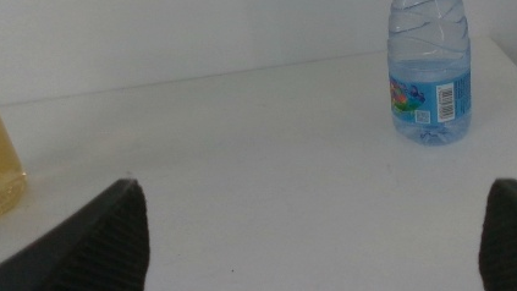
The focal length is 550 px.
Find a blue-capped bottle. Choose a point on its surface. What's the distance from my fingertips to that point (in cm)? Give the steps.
Where the fingertips would meet: pixel (316, 219), depth ~ 11.9 cm
Blue-capped bottle: pixel (428, 44), depth ~ 41.3 cm
Forward = object depth - fingertip depth = 41.3 - 11.9 = 29.4 cm
Right of the fingertips ~ 10.0 cm
Down from the fingertips ~ -5.2 cm
Straight-line distance = sqrt(forward**2 + right**2 + down**2) = sqrt(29.4**2 + 10.0**2 + (-5.2)**2) = 31.5 cm
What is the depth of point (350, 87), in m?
0.574
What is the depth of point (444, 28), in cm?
40.9
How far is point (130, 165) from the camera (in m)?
0.492
